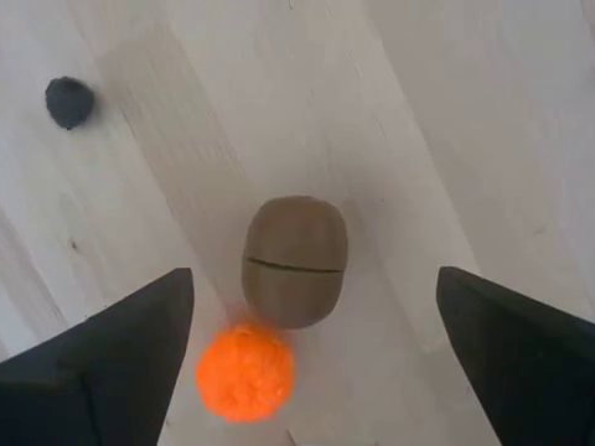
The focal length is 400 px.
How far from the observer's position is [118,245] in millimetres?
228

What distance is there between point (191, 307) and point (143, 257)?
137 mm

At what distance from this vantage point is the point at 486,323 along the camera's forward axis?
0.280ft

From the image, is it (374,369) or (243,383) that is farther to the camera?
(374,369)

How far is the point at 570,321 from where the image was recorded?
7.4cm

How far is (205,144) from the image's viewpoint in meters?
0.22

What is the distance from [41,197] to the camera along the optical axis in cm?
22.6

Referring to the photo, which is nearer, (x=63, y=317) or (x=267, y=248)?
(x=267, y=248)

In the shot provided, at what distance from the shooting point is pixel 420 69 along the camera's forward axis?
0.21m

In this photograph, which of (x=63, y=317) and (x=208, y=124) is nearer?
(x=208, y=124)

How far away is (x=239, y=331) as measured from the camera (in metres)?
0.21

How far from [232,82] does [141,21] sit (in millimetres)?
58

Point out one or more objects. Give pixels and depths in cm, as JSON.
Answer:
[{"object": "pale wooden desk", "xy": [471, 148], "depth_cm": 21.1}, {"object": "fuzzy orange ball", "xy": [246, 371], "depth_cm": 20.1}]

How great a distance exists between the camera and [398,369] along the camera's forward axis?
0.758 ft

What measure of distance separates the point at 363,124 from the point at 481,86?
0.202ft

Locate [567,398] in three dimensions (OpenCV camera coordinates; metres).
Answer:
(0.043, 0.028, 0.065)

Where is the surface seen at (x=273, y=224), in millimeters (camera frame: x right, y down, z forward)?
(-11, 1, 186)

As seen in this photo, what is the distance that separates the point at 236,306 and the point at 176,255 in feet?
0.15
